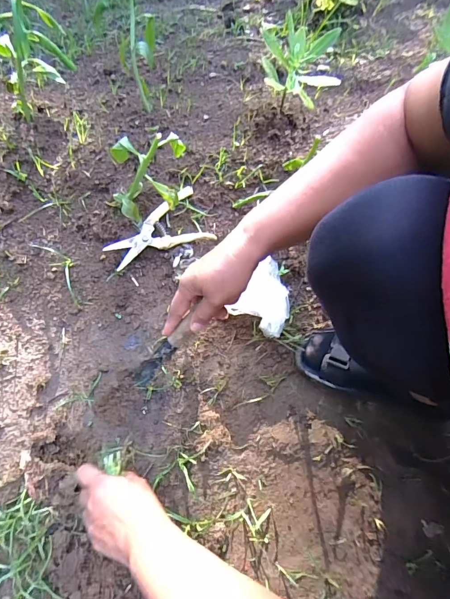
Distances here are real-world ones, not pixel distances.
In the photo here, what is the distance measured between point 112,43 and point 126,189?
22.73 inches

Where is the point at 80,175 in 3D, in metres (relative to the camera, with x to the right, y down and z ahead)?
(-0.258, -0.219, 0.577)

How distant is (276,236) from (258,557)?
456 mm

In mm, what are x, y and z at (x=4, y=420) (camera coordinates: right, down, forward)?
(-346, 189, 501)

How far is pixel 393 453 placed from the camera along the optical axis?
583 mm

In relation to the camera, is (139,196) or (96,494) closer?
(96,494)

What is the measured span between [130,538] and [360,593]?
1.208ft

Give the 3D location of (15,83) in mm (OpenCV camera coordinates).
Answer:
(-369, -378, 551)

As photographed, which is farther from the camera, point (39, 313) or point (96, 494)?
point (39, 313)

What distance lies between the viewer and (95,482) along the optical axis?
0.383 meters

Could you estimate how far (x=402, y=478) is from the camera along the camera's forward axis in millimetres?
574

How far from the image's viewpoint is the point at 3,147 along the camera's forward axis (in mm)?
571

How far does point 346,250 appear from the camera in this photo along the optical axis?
266 millimetres

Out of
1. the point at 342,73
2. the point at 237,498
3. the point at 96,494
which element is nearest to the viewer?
the point at 96,494

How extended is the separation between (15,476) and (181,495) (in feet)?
0.800

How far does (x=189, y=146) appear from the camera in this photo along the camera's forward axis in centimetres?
63.8

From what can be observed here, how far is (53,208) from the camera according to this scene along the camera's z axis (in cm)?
57.4

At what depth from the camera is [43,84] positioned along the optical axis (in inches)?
28.54

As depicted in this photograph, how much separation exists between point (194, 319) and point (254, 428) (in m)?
0.239

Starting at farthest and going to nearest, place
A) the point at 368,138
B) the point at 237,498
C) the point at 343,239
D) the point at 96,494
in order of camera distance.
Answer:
the point at 237,498 → the point at 96,494 → the point at 368,138 → the point at 343,239

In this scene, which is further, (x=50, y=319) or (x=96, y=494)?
(x=50, y=319)

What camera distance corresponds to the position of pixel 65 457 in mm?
511

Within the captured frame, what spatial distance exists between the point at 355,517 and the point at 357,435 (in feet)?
0.370
